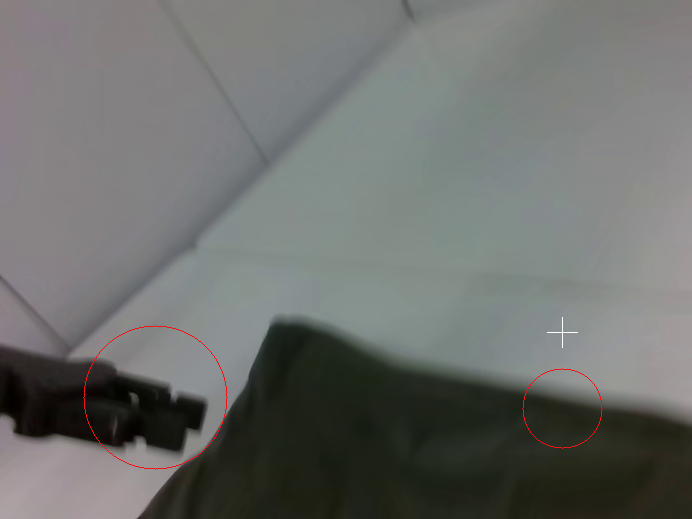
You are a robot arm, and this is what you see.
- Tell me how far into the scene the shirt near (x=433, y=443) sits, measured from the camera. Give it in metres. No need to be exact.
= 0.43
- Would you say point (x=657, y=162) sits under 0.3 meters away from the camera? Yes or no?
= No.
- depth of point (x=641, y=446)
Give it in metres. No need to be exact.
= 0.36
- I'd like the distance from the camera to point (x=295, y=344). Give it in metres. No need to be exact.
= 0.58
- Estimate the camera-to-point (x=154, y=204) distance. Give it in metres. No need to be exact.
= 0.88
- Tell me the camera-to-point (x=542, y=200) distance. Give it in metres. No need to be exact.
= 0.59
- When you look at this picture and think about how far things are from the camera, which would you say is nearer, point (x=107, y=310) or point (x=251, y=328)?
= point (x=251, y=328)
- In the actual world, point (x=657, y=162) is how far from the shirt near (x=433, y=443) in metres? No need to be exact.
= 0.31
